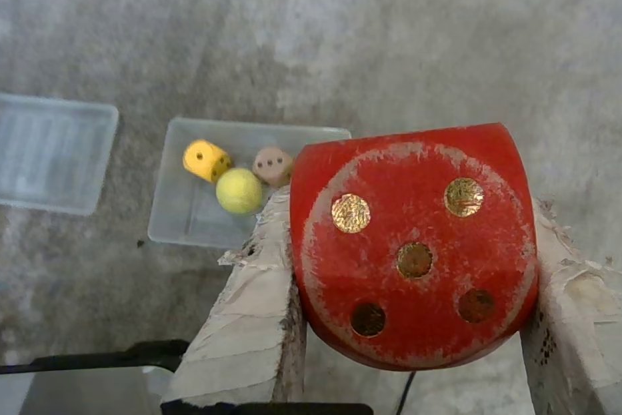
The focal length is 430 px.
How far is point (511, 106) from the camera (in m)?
0.648
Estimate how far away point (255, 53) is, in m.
0.701
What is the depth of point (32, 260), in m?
0.674
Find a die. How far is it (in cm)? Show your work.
Location: (273, 161)
Edge pixels: (264, 181), (284, 152)
Size in the image = sqrt((284 - 264)^2 + (181 - 152)^2) = 35 px
Real size ≈ 5.0 cm
Distance = focal length * real size / size in the image = 430 * 5.0 / 35 = 61.4 cm
